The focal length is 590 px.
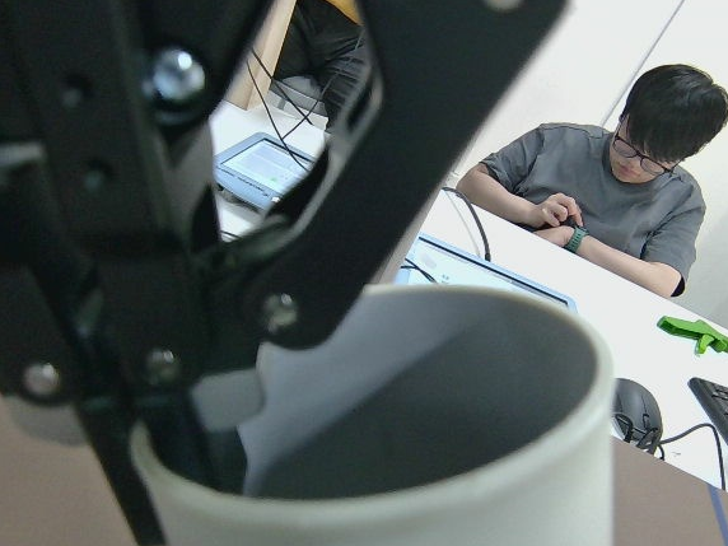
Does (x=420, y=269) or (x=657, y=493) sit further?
(x=420, y=269)

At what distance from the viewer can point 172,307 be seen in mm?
87

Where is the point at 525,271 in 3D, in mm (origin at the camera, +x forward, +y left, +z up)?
(1065, -292, 2)

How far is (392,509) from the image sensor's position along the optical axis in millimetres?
77

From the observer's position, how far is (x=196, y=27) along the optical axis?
7.4 centimetres

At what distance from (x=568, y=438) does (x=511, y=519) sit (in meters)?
0.02

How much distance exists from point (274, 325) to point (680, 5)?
239.4cm

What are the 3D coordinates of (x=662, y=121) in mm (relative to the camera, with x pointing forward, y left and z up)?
(1206, -612, 311)

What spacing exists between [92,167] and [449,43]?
0.157 ft

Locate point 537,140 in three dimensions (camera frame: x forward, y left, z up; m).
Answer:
(1.500, -0.442, 0.337)

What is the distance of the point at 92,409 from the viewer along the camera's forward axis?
99mm

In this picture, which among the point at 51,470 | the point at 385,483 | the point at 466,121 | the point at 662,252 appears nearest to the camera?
the point at 466,121

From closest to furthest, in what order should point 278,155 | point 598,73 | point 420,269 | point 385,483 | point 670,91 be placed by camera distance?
point 385,483 < point 420,269 < point 278,155 < point 670,91 < point 598,73

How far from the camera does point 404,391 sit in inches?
5.81

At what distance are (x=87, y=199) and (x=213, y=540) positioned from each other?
0.05 meters

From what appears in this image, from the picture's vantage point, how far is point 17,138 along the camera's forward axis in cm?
8.1

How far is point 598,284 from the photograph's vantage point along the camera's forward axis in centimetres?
114.7

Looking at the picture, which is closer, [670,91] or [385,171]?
[385,171]

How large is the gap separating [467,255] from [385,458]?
81.9 centimetres

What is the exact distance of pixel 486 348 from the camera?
0.14m

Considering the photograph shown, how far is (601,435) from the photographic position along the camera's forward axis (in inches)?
3.90

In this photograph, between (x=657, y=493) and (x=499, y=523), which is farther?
(x=657, y=493)

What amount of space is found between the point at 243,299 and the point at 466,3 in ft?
0.17
